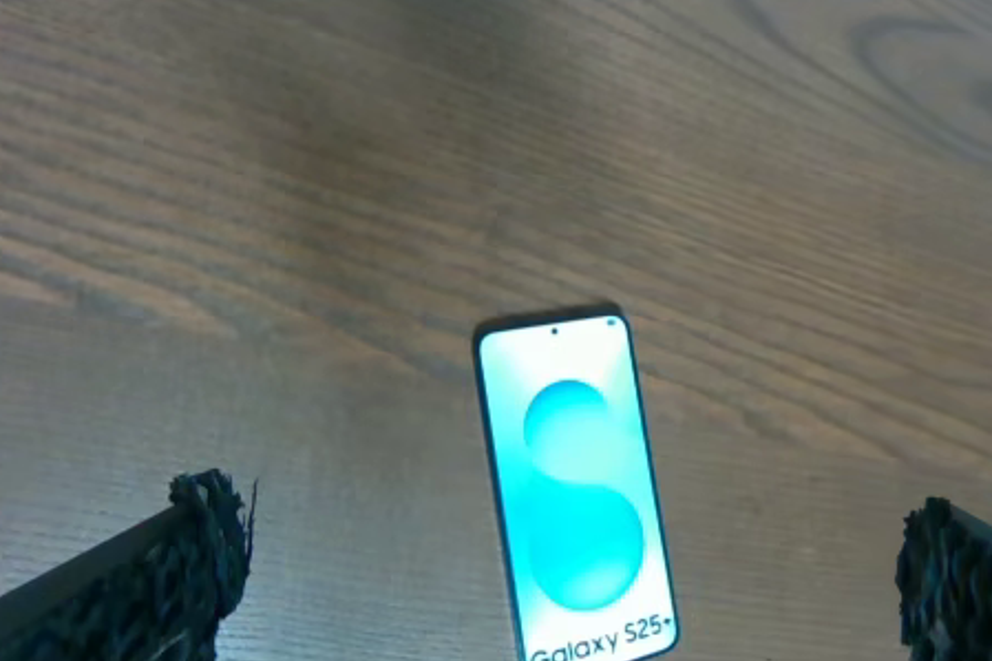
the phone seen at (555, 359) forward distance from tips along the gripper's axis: 21 cm
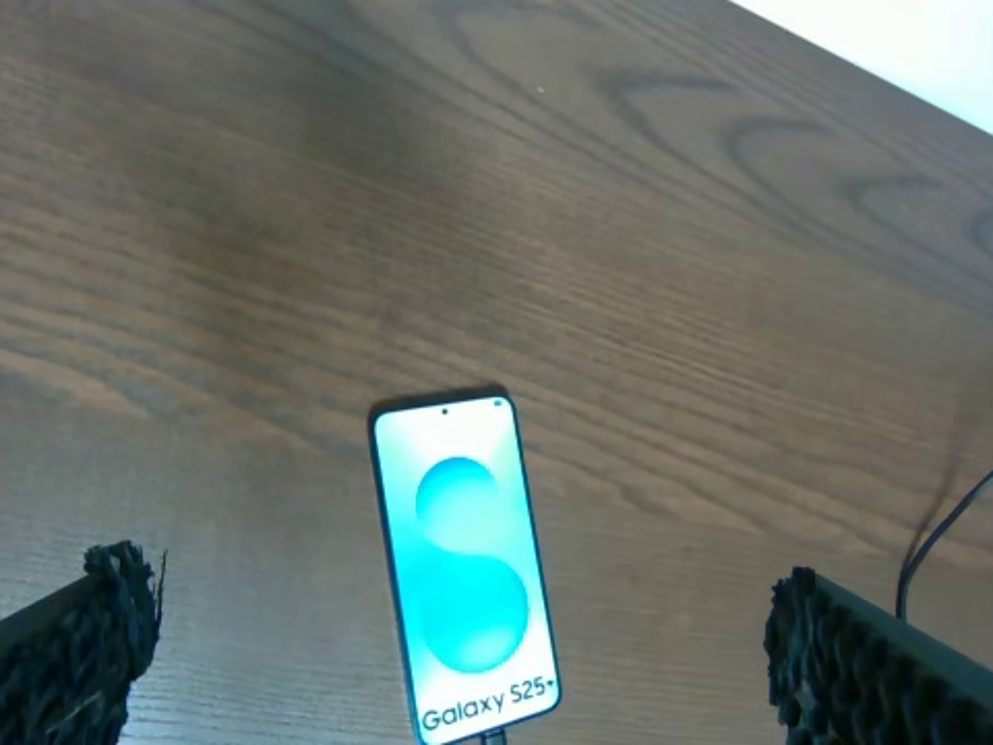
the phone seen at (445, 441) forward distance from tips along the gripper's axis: 21 cm
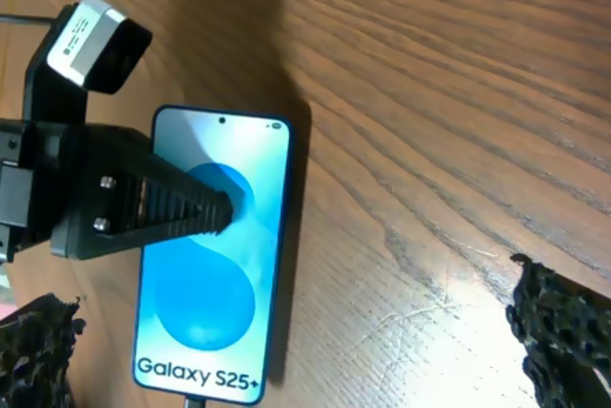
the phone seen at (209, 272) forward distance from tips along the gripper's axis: 12 cm
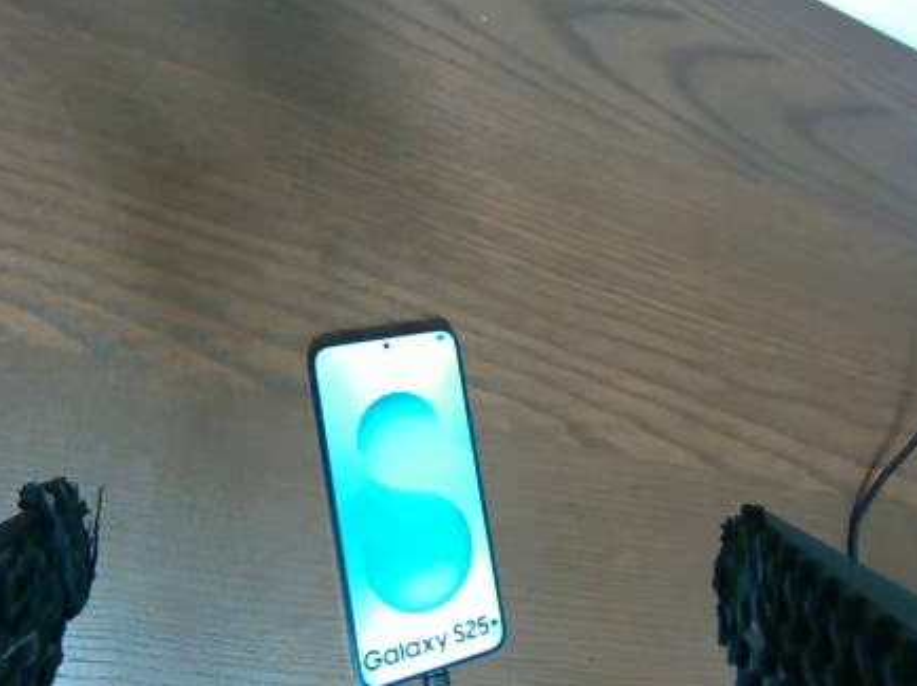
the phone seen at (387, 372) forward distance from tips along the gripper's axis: 21 cm
